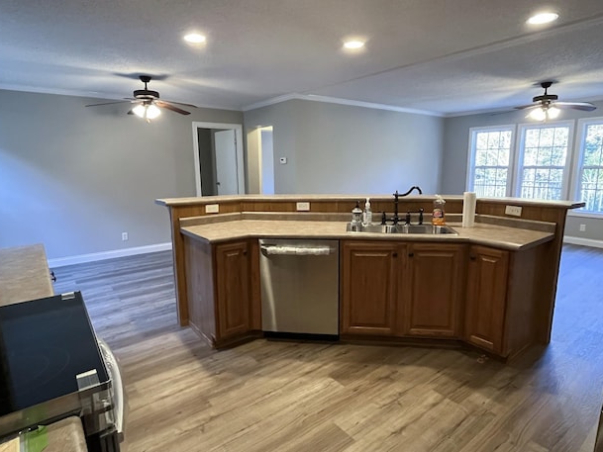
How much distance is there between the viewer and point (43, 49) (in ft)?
10.3

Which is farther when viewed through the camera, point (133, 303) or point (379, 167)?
point (379, 167)

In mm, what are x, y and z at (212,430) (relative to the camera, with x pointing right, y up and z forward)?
(-487, -1119, 1905)

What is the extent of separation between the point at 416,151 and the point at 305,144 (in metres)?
3.06

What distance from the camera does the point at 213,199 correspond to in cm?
321

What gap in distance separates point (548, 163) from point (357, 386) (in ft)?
21.1

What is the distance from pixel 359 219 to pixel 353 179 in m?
3.46

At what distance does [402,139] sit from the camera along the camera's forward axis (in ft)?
23.4

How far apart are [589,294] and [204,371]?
407cm

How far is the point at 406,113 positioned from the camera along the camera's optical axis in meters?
7.12

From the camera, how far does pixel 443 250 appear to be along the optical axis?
8.37 feet

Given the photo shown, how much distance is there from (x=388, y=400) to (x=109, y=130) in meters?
5.26

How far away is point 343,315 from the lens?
2.75 metres

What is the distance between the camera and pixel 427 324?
2.67m

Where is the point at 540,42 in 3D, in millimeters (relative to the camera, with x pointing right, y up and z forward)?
(2114, 1632, 3079)

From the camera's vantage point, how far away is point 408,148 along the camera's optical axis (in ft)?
23.9

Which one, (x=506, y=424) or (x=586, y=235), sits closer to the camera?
(x=506, y=424)

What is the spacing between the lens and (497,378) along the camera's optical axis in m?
2.33

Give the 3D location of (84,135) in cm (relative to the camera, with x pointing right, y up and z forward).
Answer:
(-314, 131, 506)

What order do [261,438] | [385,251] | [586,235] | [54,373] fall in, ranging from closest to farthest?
[54,373] < [261,438] < [385,251] < [586,235]

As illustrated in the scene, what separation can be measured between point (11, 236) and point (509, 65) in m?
6.55

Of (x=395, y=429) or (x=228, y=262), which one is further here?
(x=228, y=262)

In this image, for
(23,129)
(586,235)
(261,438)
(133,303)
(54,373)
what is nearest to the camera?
(54,373)
